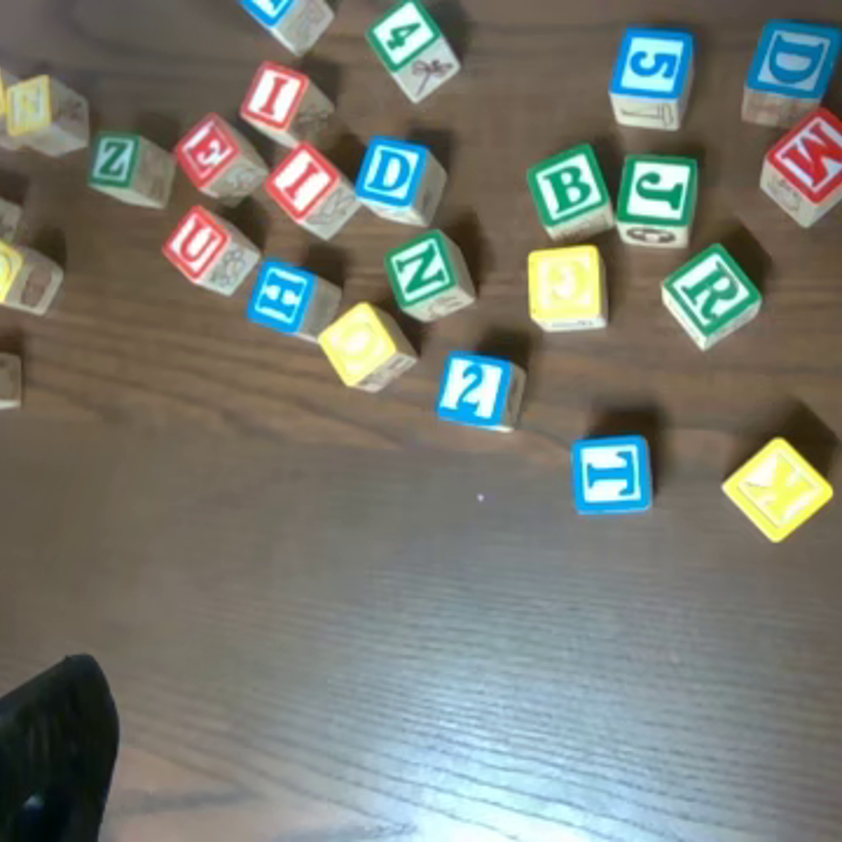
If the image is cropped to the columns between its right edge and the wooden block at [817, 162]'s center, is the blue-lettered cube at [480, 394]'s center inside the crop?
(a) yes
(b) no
(b) no
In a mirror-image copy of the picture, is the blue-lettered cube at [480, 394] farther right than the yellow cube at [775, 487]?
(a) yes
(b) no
(a) yes
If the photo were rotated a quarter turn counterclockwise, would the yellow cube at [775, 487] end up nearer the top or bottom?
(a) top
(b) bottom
(a) top
